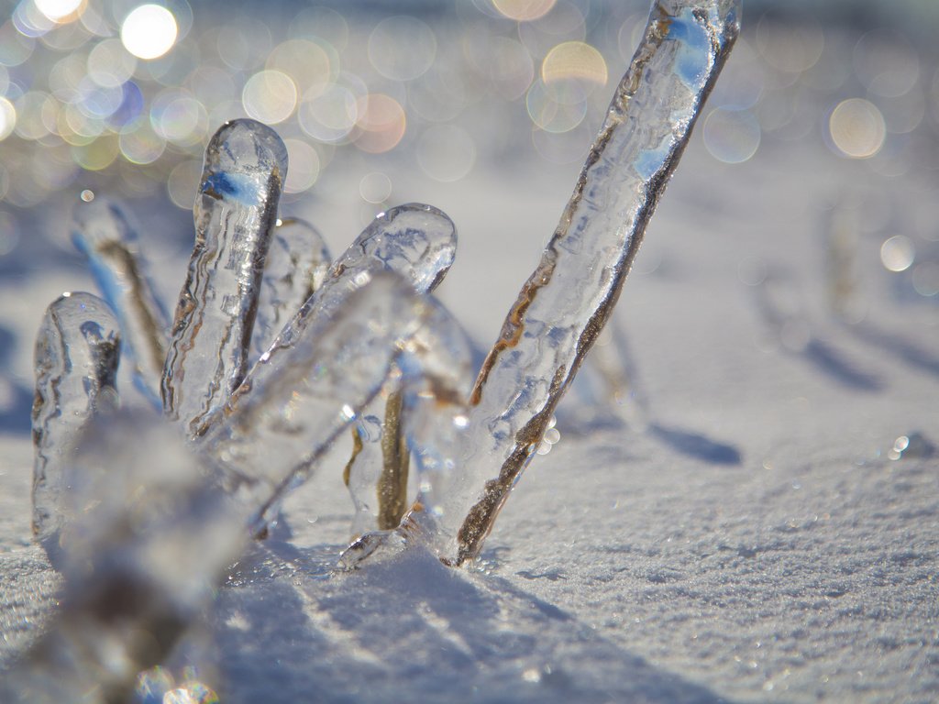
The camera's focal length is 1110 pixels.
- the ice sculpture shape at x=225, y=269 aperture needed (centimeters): 0.9
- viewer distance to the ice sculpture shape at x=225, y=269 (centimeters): 14.3
